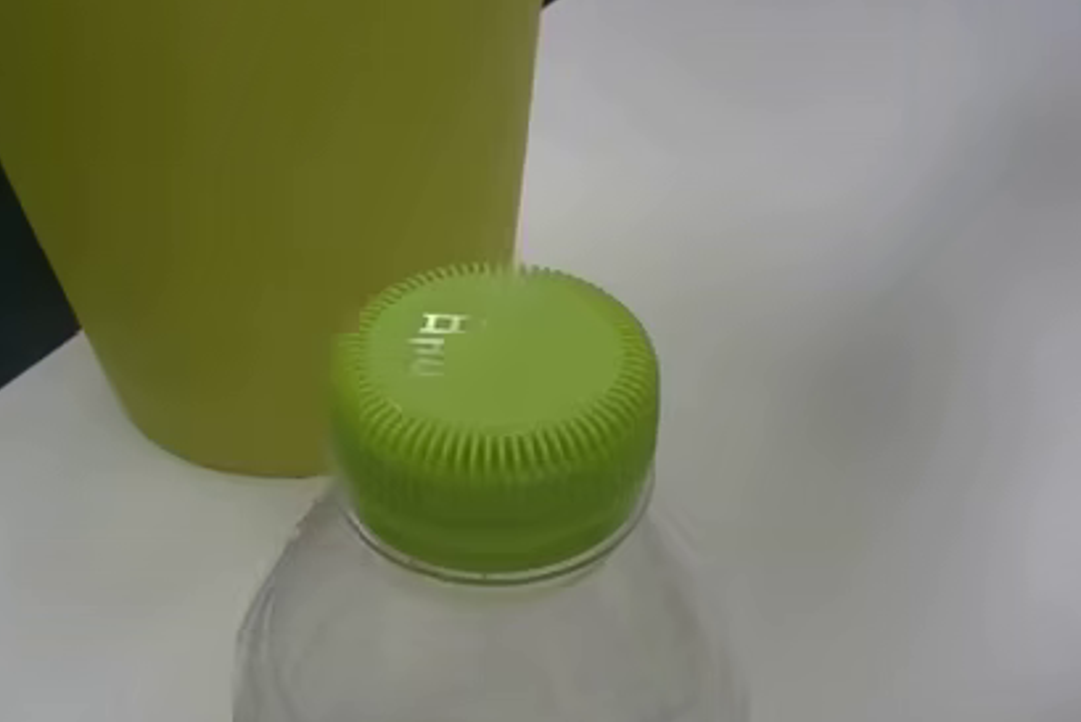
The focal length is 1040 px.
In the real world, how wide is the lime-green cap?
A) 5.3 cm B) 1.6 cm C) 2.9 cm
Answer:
C
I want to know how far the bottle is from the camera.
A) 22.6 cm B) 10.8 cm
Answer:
B
